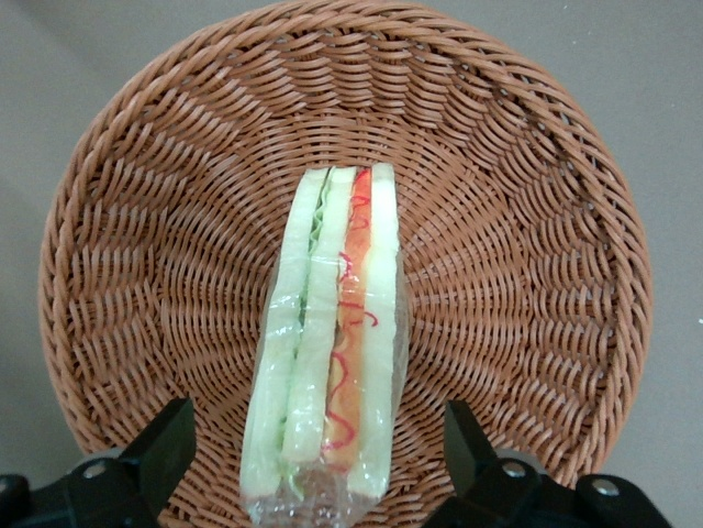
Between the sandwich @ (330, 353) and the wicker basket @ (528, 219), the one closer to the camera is the sandwich.
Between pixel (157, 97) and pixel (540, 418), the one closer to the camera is pixel (157, 97).
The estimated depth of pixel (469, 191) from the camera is 0.230 m.
